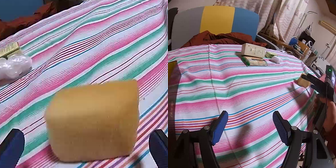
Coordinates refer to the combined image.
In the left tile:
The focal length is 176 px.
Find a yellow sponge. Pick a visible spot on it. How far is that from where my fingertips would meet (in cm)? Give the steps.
Where the fingertips would meet: at (87, 129), depth ≈ 12.9 cm
Yellow sponge: at (94, 120), depth ≈ 12.0 cm
Forward = object depth - fingertip depth = 12.0 - 12.9 = -0.9 cm
Right of the fingertips ≈ 0.5 cm
Down from the fingertips ≈ -1.0 cm
Total distance = √(forward² + right² + down²) = √((-0.9)² + 0.5² + (-1.0)²) = 1.4 cm
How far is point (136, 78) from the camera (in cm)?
21.2
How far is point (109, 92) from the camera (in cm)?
12.9
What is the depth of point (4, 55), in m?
0.281
